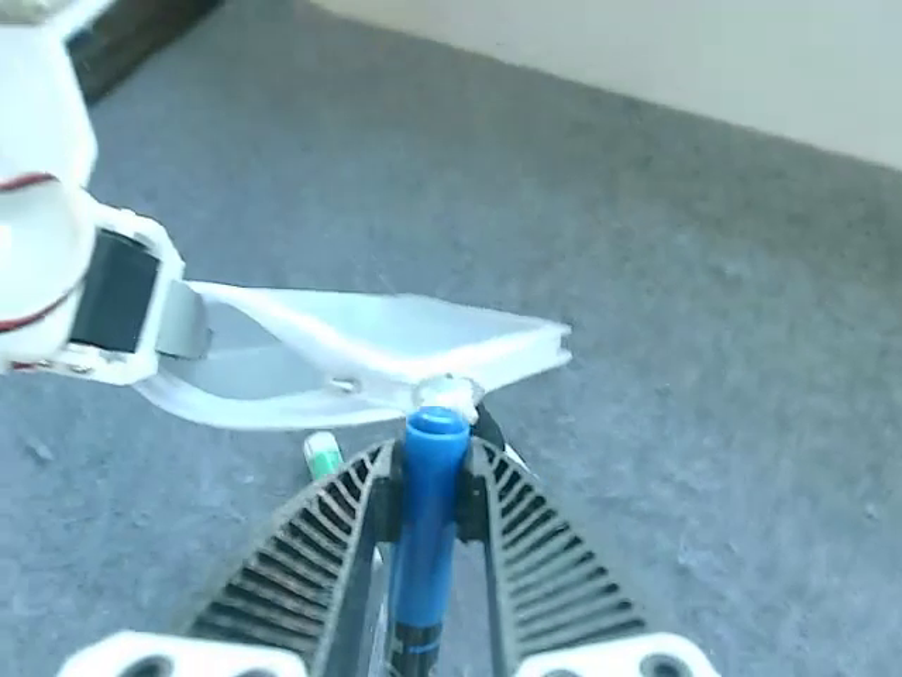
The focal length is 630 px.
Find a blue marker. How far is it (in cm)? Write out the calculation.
Pixel: (437, 437)
Endpoints: (401, 539), (453, 546)
Size in pixels = sqrt((453 - 401)^2 + (546 - 539)^2) = 52 px
Physical size: about 1.1 cm
Depth = focal length * physical size / size in pixels = 630 * 1.1 / 52 = 13.3 cm
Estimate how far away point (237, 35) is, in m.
0.645
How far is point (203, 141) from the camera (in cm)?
56.5
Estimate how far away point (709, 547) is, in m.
0.320
